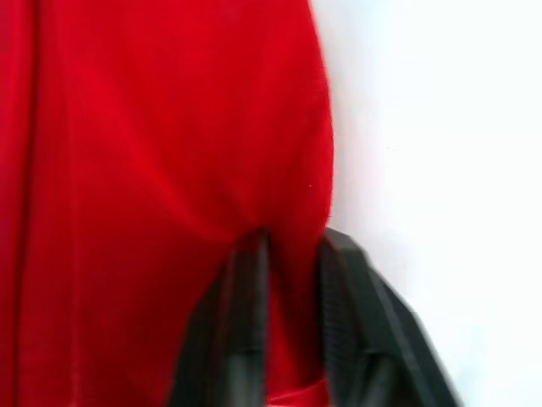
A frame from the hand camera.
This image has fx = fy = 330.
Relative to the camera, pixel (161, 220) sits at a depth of 9.5 centimeters.
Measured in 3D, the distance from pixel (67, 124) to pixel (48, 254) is 3.7 centimeters.
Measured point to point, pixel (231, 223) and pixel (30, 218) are 5.8 centimeters apart.
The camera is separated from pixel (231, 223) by 9.3 centimeters.
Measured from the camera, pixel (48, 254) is 9.2 centimeters away.
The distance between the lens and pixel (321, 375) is 7.9 centimeters.
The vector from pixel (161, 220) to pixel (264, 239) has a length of 3.5 centimeters.
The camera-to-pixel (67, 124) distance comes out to 9.4 centimeters.
